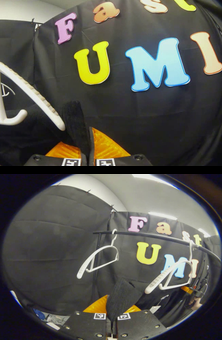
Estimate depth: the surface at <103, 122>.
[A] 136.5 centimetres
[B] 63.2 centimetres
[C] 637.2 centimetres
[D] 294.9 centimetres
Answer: B
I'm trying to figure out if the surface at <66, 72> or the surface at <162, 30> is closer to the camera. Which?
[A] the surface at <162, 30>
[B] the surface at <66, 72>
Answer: A
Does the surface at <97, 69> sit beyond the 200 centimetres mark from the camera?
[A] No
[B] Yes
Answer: A
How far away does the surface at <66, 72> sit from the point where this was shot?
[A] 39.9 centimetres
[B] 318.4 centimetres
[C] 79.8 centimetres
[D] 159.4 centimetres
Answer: C
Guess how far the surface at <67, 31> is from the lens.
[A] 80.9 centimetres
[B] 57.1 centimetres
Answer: A
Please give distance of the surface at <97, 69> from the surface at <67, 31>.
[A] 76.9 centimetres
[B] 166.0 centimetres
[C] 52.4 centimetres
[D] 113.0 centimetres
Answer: C
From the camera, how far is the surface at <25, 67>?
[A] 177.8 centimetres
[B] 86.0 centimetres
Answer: B
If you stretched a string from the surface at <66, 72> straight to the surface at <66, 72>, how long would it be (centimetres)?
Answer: 0.3 centimetres
